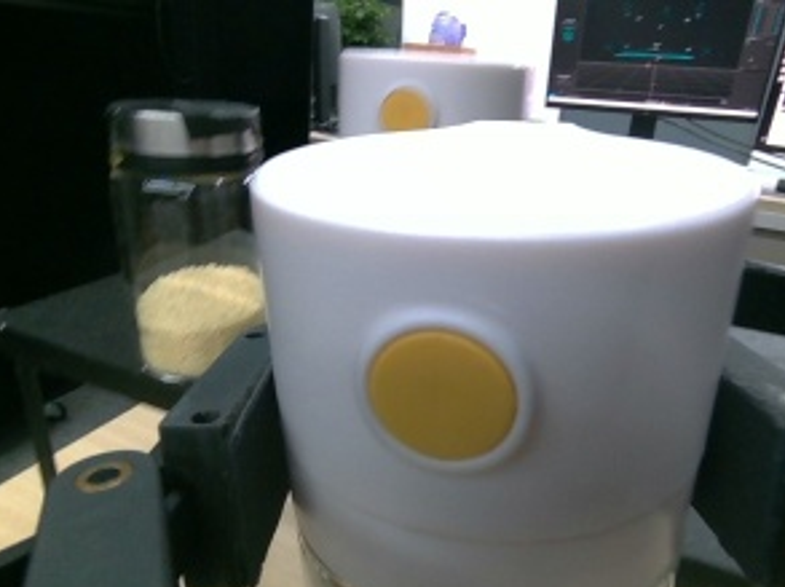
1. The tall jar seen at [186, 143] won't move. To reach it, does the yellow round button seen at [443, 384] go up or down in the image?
Up.
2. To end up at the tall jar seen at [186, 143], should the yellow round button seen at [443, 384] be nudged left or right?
Left.
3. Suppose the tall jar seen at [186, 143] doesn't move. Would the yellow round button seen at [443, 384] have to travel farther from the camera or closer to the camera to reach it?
Farther.
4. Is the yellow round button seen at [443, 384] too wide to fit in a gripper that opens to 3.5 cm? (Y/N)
N.
